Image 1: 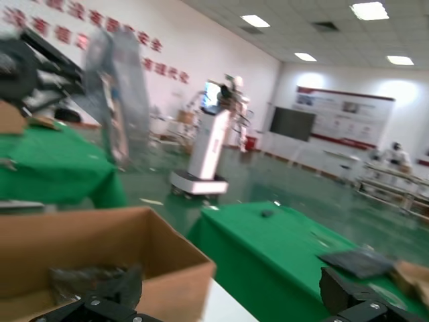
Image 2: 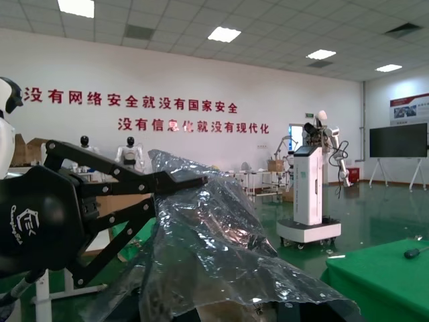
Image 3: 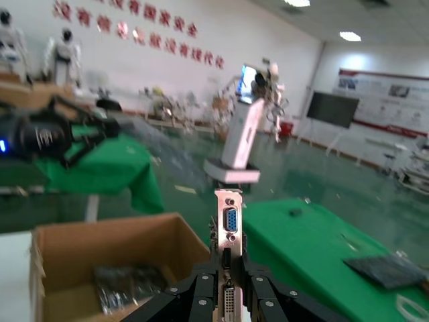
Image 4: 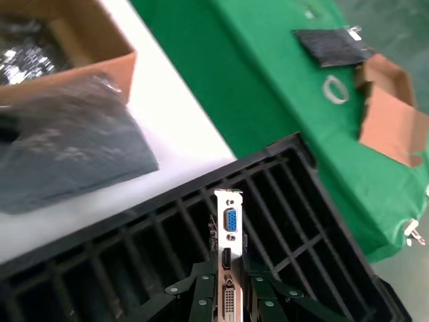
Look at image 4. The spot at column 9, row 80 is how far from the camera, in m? 0.42 m.
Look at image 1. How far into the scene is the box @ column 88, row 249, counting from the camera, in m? 0.54 m.
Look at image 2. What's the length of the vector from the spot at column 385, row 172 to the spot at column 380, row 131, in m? 1.15 m.
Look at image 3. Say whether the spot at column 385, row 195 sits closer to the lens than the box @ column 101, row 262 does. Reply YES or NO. NO.
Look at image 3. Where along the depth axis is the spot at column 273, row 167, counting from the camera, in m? 5.16 m.
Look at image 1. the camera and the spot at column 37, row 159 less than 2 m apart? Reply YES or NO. YES.
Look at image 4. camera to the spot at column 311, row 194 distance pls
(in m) 0.43 m.
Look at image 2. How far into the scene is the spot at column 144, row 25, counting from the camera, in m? 4.84 m.
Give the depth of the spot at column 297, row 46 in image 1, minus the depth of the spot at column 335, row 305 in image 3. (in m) 6.98 m.
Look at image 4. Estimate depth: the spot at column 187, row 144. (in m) 0.54 m.
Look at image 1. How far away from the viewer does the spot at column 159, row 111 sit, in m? 7.19 m.
